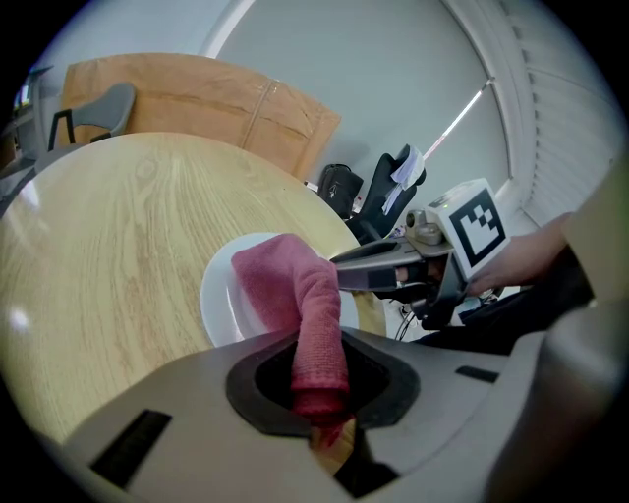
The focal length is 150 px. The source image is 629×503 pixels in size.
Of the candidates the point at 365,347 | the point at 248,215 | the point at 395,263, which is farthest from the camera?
the point at 248,215

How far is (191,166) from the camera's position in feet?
0.605

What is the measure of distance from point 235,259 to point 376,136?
1.397m

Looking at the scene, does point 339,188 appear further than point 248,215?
Yes

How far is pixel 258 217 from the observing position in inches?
7.91

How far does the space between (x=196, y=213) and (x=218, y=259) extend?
0.074m

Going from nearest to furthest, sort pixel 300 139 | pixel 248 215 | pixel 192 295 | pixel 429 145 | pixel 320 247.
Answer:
pixel 192 295
pixel 248 215
pixel 320 247
pixel 300 139
pixel 429 145

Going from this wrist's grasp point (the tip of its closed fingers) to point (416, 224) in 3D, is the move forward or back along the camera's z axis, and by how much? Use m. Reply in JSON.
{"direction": "forward", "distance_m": 0.044}

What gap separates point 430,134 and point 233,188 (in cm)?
171.7

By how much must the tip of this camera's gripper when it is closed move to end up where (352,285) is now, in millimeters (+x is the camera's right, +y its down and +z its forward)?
(33, -16, 48)

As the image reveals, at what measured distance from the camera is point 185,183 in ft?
0.515

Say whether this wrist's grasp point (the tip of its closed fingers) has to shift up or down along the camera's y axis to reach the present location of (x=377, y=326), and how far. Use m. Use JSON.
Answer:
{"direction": "down", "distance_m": 0.051}

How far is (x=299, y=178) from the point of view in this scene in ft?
2.865

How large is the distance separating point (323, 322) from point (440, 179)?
2.048 m

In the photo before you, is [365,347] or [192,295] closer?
[365,347]

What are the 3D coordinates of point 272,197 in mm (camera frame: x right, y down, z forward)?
(-80, -101, 261)

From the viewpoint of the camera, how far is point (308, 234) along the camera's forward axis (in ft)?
0.807

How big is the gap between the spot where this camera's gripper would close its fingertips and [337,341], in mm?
30

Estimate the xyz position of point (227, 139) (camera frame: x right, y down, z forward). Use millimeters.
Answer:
(-482, -622, 623)

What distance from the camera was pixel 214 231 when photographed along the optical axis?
0.470 feet

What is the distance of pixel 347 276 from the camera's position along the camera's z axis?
0.159m

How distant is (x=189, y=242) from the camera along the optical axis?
0.385 ft

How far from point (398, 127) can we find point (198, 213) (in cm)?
150.4

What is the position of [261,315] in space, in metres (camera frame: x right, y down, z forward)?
(-0.048, 0.057, 0.122)

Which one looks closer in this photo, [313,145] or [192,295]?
[192,295]

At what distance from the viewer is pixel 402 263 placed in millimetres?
129

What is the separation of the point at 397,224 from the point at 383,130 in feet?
3.359
